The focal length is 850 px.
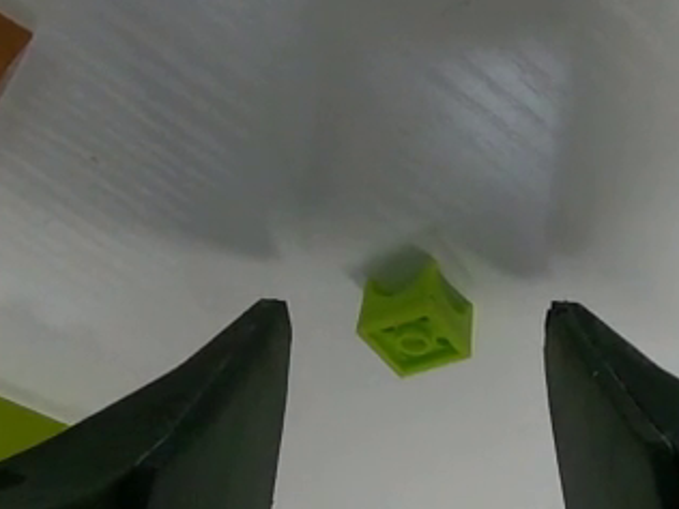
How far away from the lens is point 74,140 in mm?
151

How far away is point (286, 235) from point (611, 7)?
7.3 centimetres

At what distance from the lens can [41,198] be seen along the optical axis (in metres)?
0.163

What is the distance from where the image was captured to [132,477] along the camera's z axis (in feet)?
0.254

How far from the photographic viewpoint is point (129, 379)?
7.94 inches

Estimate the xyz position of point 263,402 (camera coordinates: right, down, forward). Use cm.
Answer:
(-1.1, 2.1, 12.7)

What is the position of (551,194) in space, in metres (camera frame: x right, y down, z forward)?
(0.036, -0.010, 0.142)

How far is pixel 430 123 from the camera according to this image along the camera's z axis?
0.444ft

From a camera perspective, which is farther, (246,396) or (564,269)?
(564,269)

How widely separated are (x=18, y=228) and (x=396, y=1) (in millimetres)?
91

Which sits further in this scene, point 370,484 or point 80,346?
point 370,484

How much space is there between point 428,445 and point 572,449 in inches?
3.47

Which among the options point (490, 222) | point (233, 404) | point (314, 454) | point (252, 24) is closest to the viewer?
point (233, 404)

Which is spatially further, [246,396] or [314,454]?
[314,454]

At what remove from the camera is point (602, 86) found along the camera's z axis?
125mm

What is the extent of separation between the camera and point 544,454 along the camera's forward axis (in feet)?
0.658

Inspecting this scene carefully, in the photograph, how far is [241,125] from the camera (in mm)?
142

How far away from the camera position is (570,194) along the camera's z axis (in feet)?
0.464

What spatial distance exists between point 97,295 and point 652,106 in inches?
4.58

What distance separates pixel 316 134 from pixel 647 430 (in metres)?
0.076

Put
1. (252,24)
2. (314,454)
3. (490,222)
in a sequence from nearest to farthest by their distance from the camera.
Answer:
1. (252,24)
2. (490,222)
3. (314,454)

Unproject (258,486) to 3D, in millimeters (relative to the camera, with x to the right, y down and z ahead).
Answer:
(-11, 33, 124)
